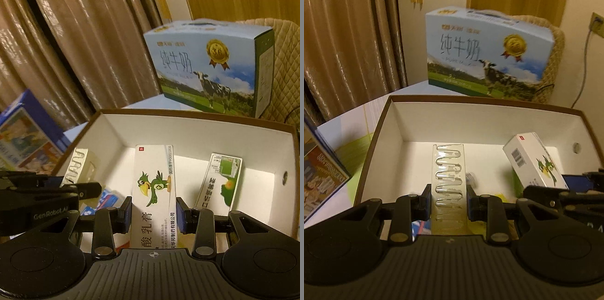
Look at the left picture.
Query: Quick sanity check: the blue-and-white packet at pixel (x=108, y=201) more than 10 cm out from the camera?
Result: yes
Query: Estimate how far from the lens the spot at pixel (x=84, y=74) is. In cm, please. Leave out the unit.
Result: 124.6
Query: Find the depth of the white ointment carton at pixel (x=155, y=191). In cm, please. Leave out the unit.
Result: 13.4
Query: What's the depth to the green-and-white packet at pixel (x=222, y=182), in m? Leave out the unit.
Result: 0.247
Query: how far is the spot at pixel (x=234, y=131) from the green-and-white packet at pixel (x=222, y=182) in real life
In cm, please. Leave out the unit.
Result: 8.0
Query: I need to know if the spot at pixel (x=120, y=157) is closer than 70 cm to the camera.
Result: yes
